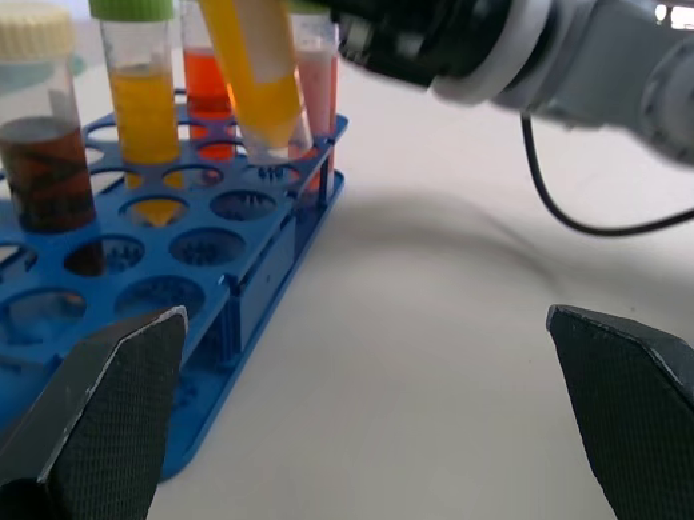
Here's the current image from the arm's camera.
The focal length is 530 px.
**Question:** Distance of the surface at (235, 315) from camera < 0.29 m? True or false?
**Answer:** True.

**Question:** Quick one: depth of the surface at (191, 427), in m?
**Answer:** 0.174 m from the camera.

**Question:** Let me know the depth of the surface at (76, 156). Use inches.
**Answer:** About 7.2 in from the camera.

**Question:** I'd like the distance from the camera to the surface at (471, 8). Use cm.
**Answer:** Somewhere near 18.7 cm.

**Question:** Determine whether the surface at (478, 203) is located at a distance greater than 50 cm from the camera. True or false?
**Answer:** False.

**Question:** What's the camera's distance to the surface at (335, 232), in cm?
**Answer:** Maybe 29.8 cm.

